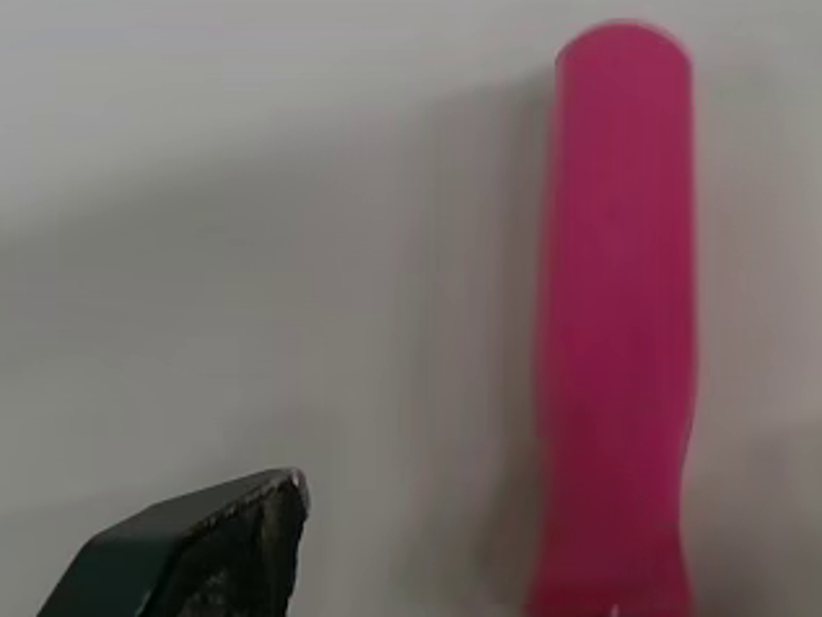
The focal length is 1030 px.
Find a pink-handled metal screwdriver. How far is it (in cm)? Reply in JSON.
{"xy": [615, 320], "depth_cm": 12.1}
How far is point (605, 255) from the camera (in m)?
0.13
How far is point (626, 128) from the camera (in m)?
0.14
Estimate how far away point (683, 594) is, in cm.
10.9
